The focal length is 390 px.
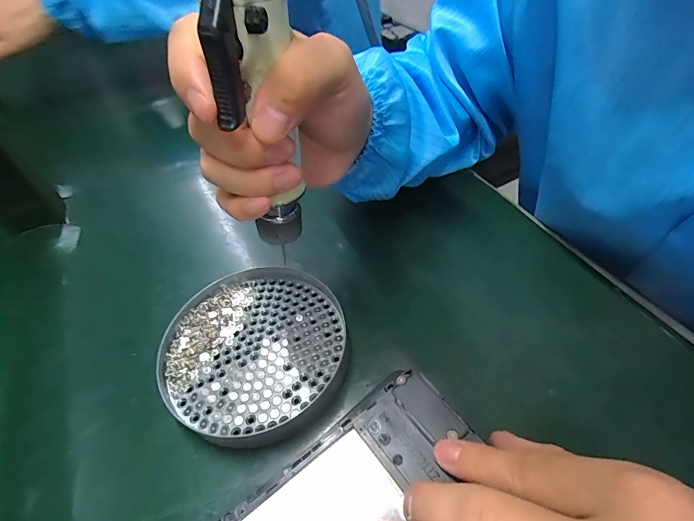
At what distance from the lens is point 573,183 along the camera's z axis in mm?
246

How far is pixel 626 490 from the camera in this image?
4.72 inches

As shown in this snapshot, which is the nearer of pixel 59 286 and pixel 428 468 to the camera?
pixel 428 468

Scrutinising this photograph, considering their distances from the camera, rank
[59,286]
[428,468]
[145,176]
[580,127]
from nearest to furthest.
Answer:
1. [428,468]
2. [580,127]
3. [59,286]
4. [145,176]

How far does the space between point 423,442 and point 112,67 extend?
2.578 feet

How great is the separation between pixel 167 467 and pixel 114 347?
0.316 ft

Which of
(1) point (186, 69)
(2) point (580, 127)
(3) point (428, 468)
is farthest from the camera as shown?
(2) point (580, 127)

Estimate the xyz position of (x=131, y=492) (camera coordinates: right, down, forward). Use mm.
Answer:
(-115, 123, 209)

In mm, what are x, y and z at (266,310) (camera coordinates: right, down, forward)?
(-54, 34, 265)

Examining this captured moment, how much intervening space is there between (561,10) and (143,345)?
0.324m

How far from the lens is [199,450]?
22.0 cm

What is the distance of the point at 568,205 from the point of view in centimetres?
25.9

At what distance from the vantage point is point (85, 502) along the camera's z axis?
0.206 meters

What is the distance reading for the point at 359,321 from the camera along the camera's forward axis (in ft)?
0.865

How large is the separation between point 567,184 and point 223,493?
271 millimetres

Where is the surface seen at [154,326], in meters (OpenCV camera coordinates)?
(-0.138, 0.047, 0.281)

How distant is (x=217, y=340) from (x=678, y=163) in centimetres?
26.6

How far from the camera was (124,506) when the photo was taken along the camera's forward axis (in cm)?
20.4

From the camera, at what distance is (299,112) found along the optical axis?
0.164m

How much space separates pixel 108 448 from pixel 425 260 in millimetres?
234

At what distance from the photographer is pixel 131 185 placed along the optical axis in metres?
0.411

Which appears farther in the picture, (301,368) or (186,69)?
(301,368)

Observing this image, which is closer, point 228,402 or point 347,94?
point 347,94
